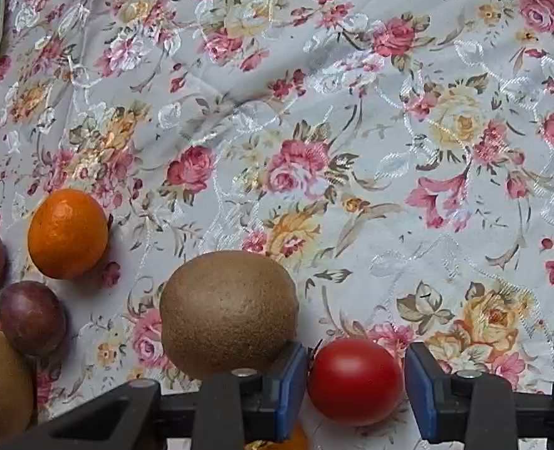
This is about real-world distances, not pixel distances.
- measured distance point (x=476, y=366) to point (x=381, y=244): 63mm
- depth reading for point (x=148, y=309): 207mm
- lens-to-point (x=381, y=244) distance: 188mm
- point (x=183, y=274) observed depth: 170mm
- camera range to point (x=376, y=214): 191mm
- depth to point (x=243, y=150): 213mm
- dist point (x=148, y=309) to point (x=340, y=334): 88mm
